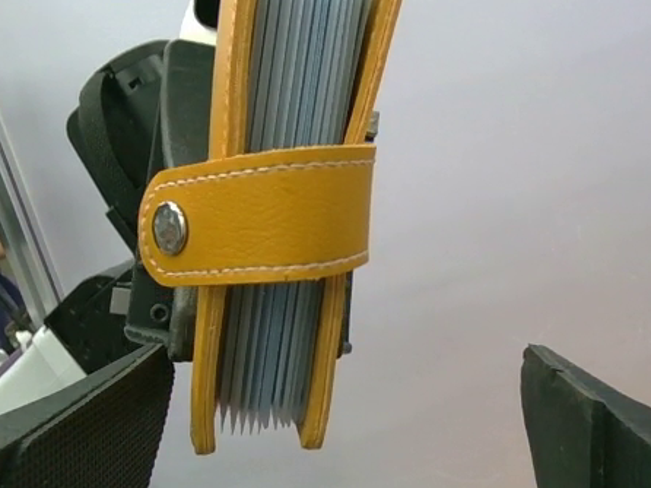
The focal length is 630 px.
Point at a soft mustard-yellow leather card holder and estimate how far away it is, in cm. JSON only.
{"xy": [275, 206], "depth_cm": 10.5}
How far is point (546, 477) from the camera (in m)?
0.13
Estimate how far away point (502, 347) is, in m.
0.67
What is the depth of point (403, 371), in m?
0.68
